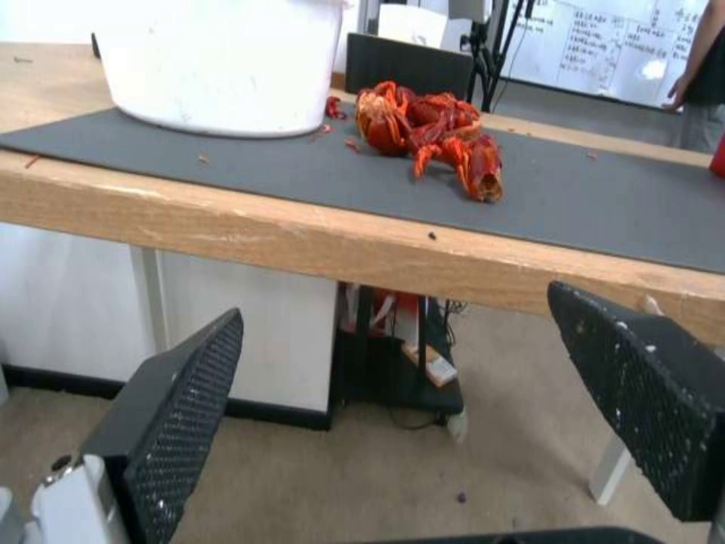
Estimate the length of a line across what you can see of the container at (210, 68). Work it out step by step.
Real span ~ 18.2 cm
Edges: (103, 68), (331, 68)
Span in the image = 331 - 103 = 228 px
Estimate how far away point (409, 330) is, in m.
1.37
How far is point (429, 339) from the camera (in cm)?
139.8
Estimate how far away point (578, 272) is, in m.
0.19
